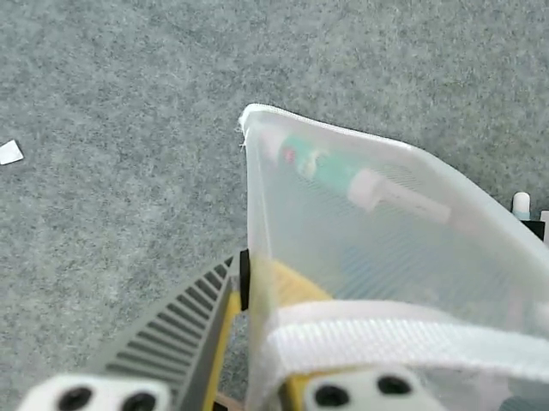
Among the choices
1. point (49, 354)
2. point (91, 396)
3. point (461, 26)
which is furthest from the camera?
point (461, 26)

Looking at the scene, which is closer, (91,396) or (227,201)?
(91,396)

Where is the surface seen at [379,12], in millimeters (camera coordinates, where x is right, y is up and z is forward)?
(83, 135, 283)

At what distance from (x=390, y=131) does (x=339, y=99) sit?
0.045 meters

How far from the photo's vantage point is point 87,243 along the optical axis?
258 millimetres

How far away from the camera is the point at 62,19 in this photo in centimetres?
25.2

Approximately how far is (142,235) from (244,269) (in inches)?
6.17

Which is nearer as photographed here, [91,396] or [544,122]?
[91,396]

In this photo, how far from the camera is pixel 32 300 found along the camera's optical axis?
25.2 centimetres

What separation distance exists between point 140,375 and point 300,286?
0.167 feet

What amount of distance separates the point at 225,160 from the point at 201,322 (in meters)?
0.185

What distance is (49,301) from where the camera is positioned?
25.4cm

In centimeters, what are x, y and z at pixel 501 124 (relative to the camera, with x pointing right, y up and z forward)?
(18.3, 5.8, 30.3)

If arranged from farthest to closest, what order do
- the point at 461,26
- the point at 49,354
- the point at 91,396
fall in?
the point at 461,26 → the point at 49,354 → the point at 91,396

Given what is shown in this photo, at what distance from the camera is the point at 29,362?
0.822 ft

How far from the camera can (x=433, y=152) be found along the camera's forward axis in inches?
11.61

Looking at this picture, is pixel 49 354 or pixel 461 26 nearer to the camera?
pixel 49 354

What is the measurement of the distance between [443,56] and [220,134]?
17.7 cm

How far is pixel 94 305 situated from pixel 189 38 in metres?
0.189

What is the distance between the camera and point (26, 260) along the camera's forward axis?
0.826 ft

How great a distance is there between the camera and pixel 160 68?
26.2cm

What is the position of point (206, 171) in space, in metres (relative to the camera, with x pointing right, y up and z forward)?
(-0.041, 0.019, 0.269)

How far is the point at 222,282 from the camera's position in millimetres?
114
